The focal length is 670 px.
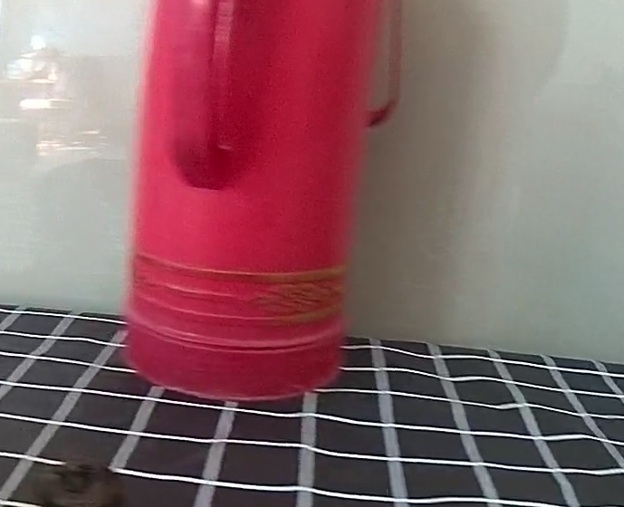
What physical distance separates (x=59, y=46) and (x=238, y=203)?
0.810ft

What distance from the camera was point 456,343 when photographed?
537mm

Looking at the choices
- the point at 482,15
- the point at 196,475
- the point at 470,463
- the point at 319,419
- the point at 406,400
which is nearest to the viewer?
the point at 196,475

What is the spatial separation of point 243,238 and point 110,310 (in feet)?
0.67

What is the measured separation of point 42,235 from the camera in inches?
20.48

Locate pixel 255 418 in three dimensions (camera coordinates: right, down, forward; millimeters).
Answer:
(-32, 91, 368)

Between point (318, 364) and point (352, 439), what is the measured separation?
0.226 feet

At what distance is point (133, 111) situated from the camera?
50.3 centimetres

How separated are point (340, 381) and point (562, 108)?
0.913ft

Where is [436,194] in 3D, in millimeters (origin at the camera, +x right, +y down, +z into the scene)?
(95, -47, 516)

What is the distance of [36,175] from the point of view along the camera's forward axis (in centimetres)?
51.2

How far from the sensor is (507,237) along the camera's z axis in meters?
0.52

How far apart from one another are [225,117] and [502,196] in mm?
256

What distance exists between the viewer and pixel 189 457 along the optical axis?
1.054ft

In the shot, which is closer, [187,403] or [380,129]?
[187,403]

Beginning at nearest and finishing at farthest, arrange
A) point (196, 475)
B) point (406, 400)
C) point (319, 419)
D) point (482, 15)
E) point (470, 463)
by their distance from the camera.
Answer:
point (196, 475) → point (470, 463) → point (319, 419) → point (406, 400) → point (482, 15)

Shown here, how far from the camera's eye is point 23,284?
52.7 centimetres

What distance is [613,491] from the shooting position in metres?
0.32

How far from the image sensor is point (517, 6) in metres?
0.49

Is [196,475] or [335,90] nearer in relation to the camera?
[196,475]

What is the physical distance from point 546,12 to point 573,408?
0.30 m

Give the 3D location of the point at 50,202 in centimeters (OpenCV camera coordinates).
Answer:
(-21.0, -4.7, 51.6)

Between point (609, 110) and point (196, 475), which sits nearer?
point (196, 475)
